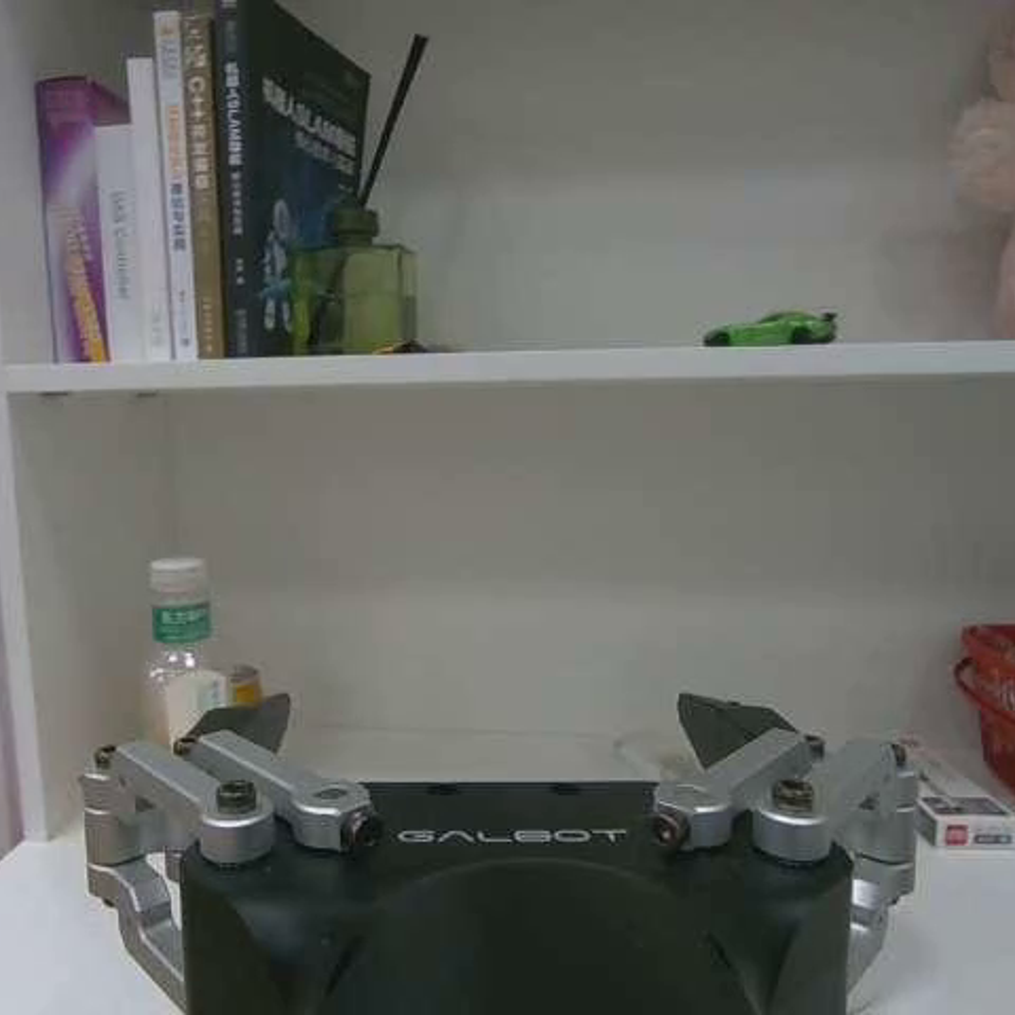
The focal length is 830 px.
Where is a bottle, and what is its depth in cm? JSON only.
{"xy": [352, 286], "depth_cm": 63.8}
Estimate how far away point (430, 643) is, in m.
0.798
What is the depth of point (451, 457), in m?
0.771
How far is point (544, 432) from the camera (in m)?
0.756
